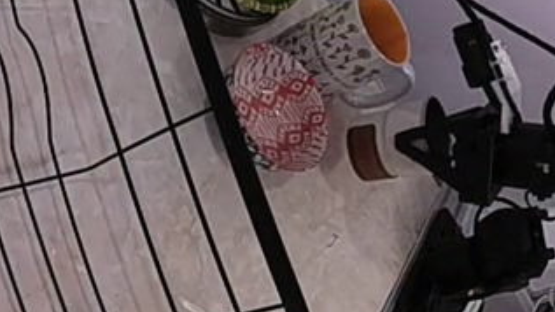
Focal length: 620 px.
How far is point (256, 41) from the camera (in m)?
0.629
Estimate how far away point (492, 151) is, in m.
0.491
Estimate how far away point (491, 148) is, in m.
0.491
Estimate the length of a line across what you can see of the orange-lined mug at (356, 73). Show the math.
Actual size ≈ 12.0 cm
Opposite edges: (321, 7), (377, 111)
Size in pixels = √((377 − 321)² + (111 − 7)²) = 118 px
